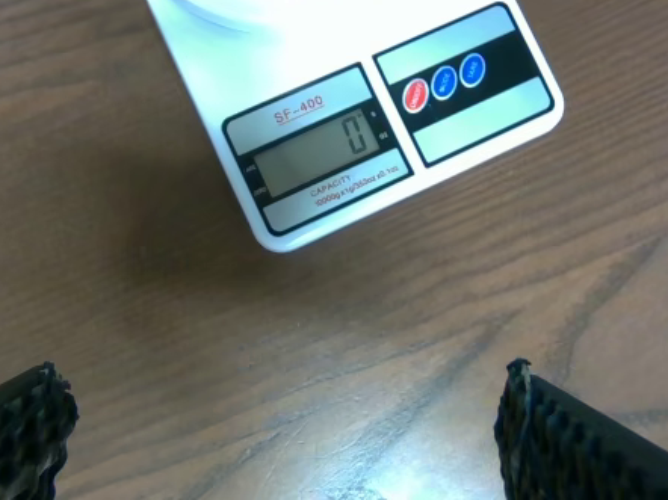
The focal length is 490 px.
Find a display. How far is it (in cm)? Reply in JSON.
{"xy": [334, 144], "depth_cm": 21.2}
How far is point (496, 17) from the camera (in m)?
0.220
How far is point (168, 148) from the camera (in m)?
0.230
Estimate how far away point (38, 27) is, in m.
0.242
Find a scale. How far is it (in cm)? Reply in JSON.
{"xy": [364, 70], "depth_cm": 21.6}
